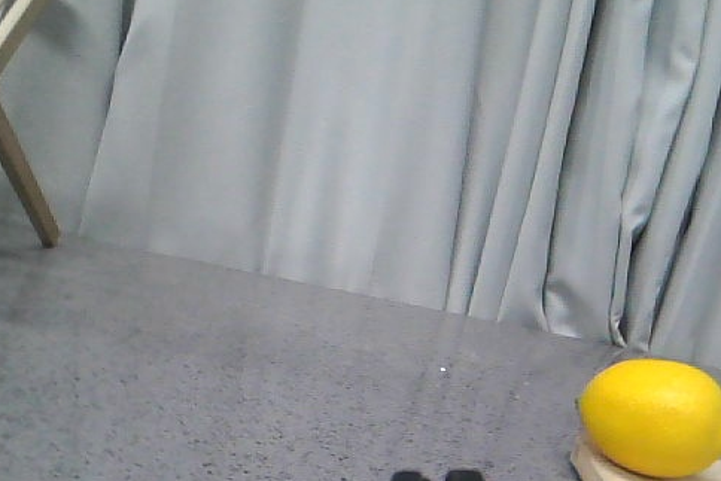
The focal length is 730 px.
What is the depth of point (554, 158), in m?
0.757
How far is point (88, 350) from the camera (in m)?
0.475
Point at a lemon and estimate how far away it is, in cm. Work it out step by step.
Position in the image: (654, 414)
Edge pixels: (598, 447), (720, 386)
Apparent size = √((720 - 598)² + (447 - 386)²) = 136 px
Real size ≈ 7.6 cm
Depth = focal length · real size / apparent size = 730 · 7.6 / 136 = 40.8 cm
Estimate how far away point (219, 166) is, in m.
0.746
